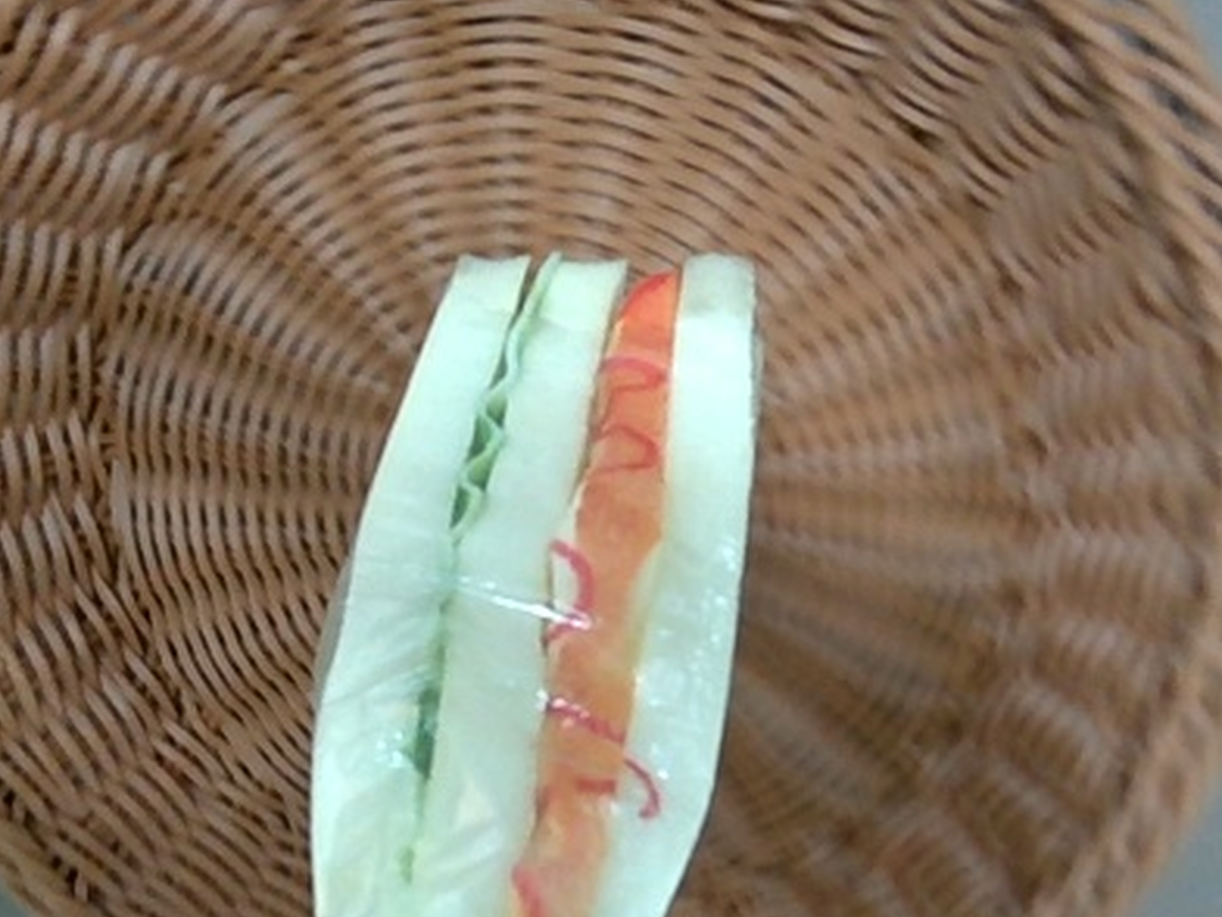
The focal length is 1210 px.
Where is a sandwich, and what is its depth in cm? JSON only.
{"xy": [528, 690], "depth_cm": 14.5}
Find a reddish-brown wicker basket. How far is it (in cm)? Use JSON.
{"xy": [110, 407], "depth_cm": 28.6}
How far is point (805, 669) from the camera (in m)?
0.28
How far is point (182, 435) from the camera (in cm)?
28.4
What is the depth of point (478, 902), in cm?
13.3
